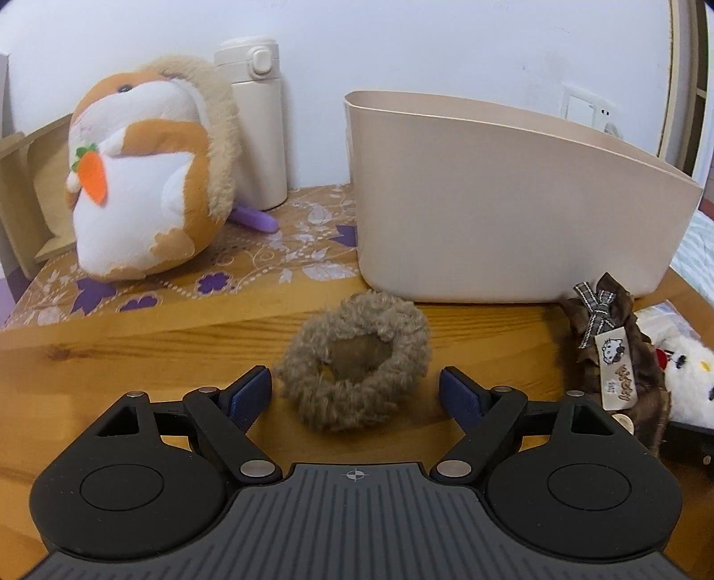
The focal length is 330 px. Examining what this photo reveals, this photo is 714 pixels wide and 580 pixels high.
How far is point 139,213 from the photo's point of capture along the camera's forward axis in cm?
17.9

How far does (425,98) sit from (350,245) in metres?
0.17

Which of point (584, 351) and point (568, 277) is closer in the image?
point (584, 351)

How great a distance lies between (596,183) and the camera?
5.56 inches

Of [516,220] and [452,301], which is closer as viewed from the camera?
[516,220]

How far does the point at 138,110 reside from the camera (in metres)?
0.17

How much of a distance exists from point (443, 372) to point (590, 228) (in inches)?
5.02

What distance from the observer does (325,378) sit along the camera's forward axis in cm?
15.3

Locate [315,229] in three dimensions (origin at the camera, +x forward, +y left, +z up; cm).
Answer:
(30.1, 3.8, 5.8)

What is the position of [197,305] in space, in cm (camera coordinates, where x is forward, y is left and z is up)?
(21.4, 11.1, -0.9)

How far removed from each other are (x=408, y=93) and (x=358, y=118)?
188 millimetres

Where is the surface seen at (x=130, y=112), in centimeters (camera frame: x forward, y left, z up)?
(16.6, 15.6, 12.5)

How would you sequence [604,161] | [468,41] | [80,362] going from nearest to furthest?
[604,161] → [80,362] → [468,41]

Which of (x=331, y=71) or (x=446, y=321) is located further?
(x=331, y=71)

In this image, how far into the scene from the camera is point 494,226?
0.544ft

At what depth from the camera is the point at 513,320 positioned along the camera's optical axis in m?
0.21

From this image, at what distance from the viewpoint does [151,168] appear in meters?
0.18

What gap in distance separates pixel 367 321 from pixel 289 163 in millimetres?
280

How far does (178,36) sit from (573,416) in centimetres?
43.8

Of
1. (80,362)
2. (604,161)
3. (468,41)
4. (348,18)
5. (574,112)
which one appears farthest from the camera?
(574,112)

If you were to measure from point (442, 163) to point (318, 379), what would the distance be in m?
0.12

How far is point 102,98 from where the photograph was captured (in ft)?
0.51

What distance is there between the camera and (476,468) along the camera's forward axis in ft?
0.20
